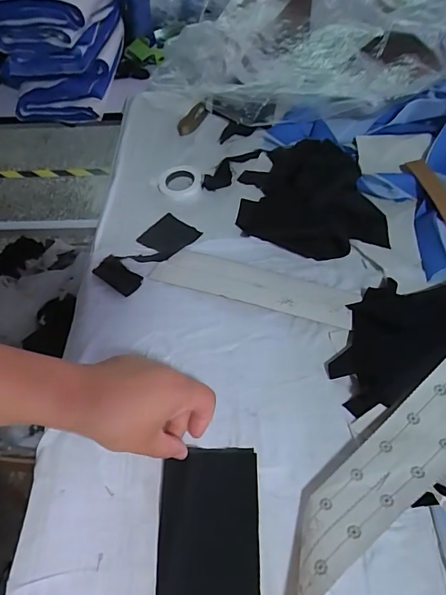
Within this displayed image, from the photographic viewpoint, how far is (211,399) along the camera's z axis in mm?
354

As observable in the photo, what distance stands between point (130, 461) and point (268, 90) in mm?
559

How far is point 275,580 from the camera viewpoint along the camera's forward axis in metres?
0.318

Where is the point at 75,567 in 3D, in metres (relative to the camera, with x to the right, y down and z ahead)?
(-0.116, 0.212, 0.331)

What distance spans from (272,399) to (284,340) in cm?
6.4

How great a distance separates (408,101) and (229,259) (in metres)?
0.334

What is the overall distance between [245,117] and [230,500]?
51.8 cm

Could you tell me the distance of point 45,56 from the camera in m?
0.770

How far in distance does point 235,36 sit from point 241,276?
522 mm

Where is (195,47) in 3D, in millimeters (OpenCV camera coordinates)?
(-47, -426, 714)

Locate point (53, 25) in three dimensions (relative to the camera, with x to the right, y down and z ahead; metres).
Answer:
(-0.298, -0.477, 0.736)

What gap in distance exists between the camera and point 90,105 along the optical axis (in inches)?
31.16

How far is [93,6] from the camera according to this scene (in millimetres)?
840

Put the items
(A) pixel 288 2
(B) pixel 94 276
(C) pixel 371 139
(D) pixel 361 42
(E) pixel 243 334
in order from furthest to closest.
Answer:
(A) pixel 288 2
(D) pixel 361 42
(C) pixel 371 139
(B) pixel 94 276
(E) pixel 243 334

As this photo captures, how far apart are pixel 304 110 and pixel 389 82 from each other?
0.628 feet

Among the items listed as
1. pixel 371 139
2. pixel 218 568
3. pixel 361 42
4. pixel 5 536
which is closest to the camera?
pixel 218 568

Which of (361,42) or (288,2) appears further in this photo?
(288,2)

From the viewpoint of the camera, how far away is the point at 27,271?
99.2 cm

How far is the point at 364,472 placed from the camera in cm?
33.4

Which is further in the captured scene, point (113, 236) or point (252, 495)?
point (113, 236)

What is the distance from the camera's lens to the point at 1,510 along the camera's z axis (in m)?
1.131

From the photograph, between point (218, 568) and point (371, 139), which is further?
point (371, 139)

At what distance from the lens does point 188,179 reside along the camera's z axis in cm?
57.3
